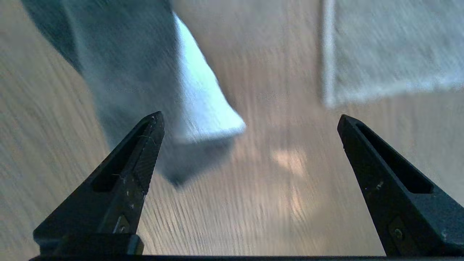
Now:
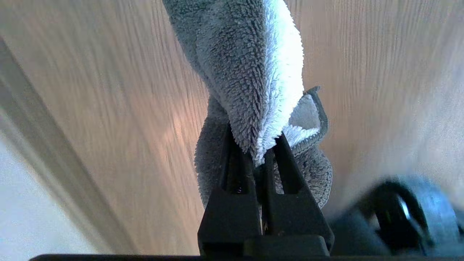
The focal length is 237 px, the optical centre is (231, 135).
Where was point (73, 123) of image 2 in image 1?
out of view
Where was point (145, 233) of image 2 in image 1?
out of view
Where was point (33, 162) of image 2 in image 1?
out of view
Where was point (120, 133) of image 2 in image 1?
out of view
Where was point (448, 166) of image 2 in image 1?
out of view
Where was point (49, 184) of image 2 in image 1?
out of view
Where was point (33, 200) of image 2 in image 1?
out of view
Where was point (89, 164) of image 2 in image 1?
out of view
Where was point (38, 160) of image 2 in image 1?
out of view
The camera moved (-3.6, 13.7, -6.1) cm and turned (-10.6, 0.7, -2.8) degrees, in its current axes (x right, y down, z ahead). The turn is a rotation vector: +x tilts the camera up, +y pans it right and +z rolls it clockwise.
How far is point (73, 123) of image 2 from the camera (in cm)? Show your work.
Match in image 1: out of view, so can't triangulate
Depth by eye: about 36.2 cm
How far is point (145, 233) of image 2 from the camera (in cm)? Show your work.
Match in image 1: out of view, so can't triangulate
Depth by eye: about 56.4 cm
